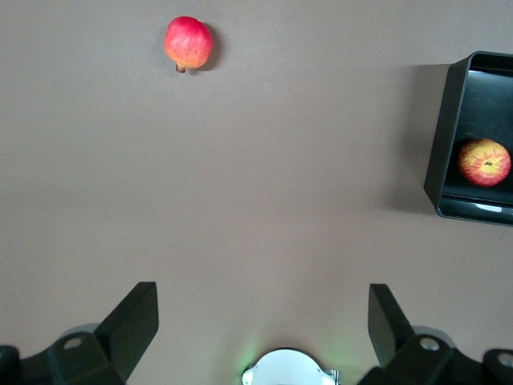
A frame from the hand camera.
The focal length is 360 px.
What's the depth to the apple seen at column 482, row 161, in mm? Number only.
548
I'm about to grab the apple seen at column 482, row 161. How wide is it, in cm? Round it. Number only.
8
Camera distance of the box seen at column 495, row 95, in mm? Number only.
588
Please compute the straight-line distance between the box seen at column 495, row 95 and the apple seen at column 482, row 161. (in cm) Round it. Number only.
13
